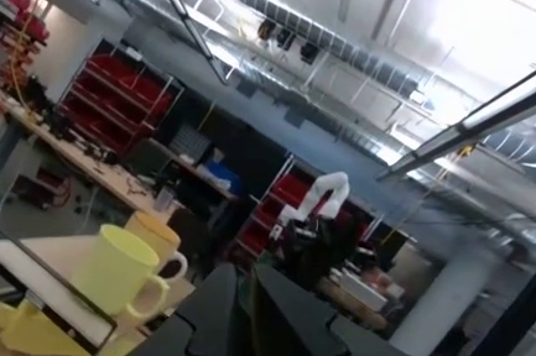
Ignoring the half of the frame that the yellow mug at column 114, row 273 is in, which half remains to look at, left or right?
(a) right (b) left

a

Suppose the arm on whichever side of the frame is closer handles the handle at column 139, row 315. Is that the left-side arm?
(a) no (b) yes

b

